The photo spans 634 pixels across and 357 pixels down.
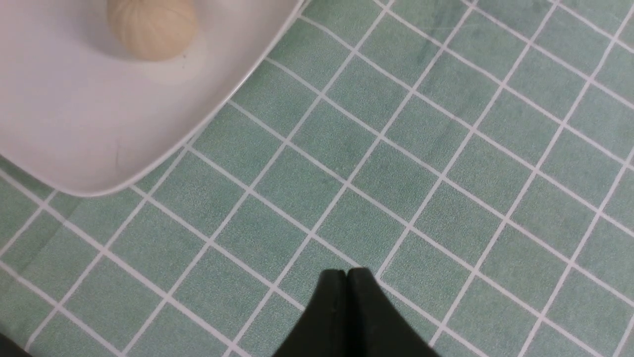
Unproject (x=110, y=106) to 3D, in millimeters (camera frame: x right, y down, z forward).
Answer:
(-131, -50, 287)

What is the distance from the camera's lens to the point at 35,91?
0.287m

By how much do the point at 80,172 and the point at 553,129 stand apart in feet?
0.966

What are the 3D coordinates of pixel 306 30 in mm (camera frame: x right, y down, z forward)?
(-6, -101, 296)

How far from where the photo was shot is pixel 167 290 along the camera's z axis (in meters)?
0.258

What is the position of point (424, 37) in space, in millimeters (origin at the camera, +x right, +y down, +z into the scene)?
(71, -96, 296)

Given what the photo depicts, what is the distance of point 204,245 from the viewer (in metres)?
0.264

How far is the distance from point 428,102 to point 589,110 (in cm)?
10.2

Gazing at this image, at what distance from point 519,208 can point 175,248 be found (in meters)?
0.207

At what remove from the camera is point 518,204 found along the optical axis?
0.275 m

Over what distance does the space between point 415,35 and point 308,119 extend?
91mm

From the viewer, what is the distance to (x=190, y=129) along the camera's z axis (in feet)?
0.887

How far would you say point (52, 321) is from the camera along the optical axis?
0.830 ft

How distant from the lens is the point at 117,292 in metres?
0.257

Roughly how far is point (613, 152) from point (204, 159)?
0.836ft

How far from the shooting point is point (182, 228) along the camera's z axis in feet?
0.872

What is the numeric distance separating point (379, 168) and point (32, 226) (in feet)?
0.682

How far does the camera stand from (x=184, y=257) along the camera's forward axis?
262 millimetres
